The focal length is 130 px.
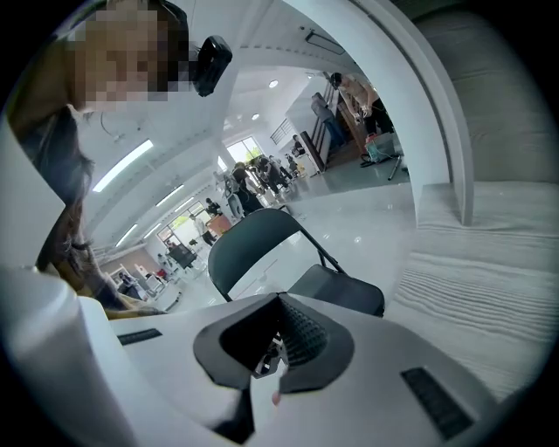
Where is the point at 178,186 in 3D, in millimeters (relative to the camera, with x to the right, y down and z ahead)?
(-3009, -1182, 3261)

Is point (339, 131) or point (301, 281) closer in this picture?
point (301, 281)

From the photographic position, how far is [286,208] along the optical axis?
2.927 meters

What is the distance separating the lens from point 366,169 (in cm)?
181.1

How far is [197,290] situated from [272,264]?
75.92 inches

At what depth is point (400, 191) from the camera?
101.2 cm

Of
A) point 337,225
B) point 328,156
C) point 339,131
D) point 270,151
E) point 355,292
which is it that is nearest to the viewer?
point 355,292

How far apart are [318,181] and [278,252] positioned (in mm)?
2007

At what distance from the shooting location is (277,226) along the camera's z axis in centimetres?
57.7

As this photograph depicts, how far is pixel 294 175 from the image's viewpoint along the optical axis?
14.482ft

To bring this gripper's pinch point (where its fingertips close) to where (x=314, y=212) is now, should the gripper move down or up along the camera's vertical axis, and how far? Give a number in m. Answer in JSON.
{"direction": "up", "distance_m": 0.296}

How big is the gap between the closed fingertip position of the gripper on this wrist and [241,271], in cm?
45.1

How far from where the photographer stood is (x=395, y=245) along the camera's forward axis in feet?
2.834

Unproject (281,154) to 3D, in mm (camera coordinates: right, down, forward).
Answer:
(55, -2490, 4276)

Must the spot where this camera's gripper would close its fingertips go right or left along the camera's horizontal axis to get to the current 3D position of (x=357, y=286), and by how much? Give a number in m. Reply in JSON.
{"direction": "right", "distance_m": 0.296}

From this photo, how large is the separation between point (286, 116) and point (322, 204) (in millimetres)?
3126

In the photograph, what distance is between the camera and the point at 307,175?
4.064 m

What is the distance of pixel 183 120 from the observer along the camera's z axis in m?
1.733

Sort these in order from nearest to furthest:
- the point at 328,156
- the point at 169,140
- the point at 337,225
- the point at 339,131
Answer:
1. the point at 337,225
2. the point at 169,140
3. the point at 339,131
4. the point at 328,156

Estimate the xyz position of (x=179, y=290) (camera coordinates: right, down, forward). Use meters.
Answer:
(-2.468, 1.576, 2.584)

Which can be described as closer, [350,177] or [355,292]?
[355,292]

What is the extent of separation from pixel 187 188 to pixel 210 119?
2297 mm

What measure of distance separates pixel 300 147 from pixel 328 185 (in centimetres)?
239.8

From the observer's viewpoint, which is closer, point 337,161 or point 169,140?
point 169,140

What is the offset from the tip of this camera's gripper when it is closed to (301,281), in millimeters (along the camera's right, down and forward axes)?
(114, 222, 514)

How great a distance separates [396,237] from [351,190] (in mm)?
823

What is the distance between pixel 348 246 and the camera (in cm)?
120.4
